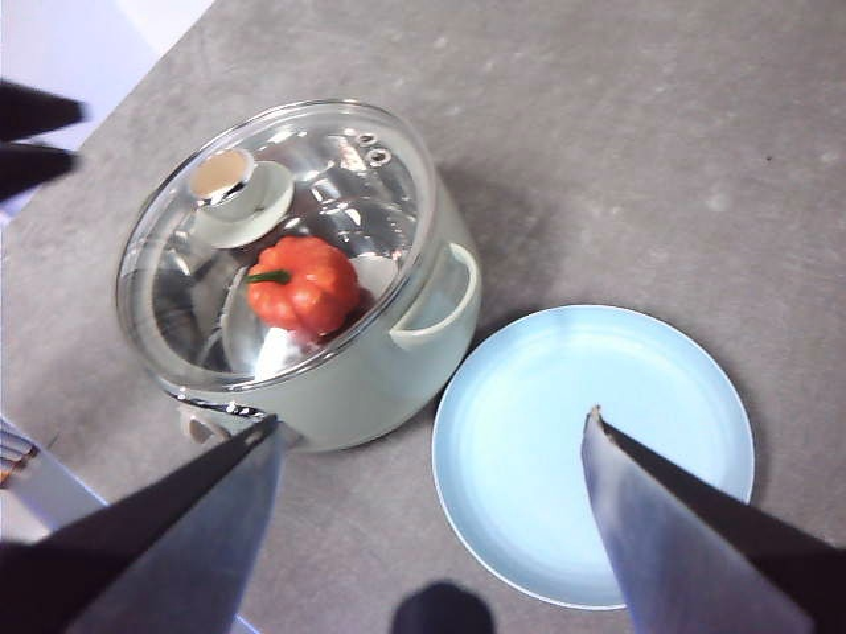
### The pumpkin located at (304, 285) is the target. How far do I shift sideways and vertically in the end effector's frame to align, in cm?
To center the pumpkin located at (304, 285) on the tool axis, the gripper moves 9 cm to the left and 6 cm down.

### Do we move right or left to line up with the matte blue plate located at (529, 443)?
In this image, the matte blue plate located at (529, 443) sits on the gripper's right.

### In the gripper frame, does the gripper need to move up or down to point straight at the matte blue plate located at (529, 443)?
In gripper coordinates, pointing straight at the matte blue plate located at (529, 443) requires the gripper to move down.

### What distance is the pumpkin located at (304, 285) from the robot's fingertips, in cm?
The pumpkin located at (304, 285) is located 30 cm from the end effector's fingertips.

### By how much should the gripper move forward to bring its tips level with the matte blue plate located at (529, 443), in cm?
Measured along the approach axis, the fingertips are short of the matte blue plate located at (529, 443) by 24 cm.

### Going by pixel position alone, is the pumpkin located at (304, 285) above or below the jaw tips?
The pumpkin located at (304, 285) appears above the jaw tips in the shot.

